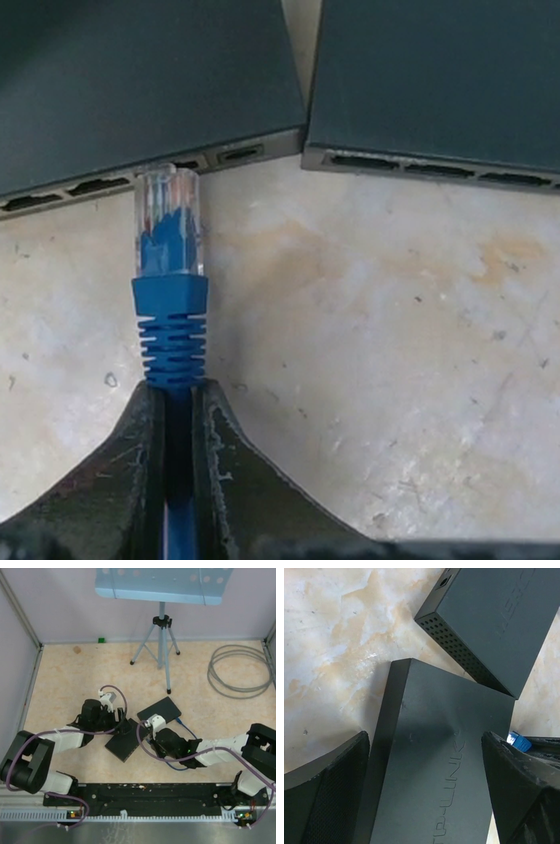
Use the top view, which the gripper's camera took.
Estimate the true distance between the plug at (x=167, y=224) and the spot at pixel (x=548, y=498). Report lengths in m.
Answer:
0.10 m
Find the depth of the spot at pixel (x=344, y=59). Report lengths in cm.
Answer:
13 cm
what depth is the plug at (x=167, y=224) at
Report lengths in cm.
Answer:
13 cm
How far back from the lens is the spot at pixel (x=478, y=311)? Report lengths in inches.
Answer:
6 in
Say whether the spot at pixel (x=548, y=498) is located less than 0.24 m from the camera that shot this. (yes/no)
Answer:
yes
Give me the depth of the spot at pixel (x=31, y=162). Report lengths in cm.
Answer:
13 cm
